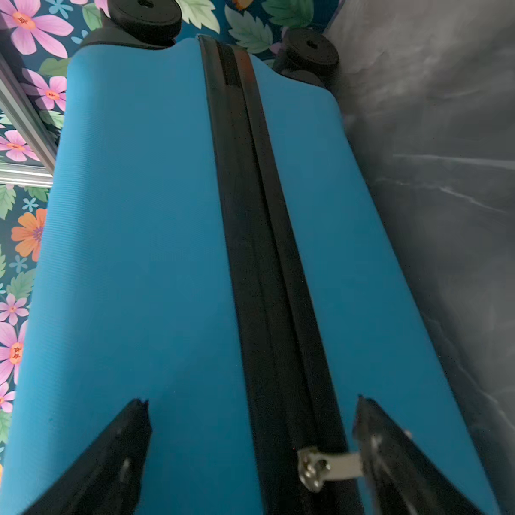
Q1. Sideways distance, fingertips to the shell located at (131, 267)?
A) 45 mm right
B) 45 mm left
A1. B

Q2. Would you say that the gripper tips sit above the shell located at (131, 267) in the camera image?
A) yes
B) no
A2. B

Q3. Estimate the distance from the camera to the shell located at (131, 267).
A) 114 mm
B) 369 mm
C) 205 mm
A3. A

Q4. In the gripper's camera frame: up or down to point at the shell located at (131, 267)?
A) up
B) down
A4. A

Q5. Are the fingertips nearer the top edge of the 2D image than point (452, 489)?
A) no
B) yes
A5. B

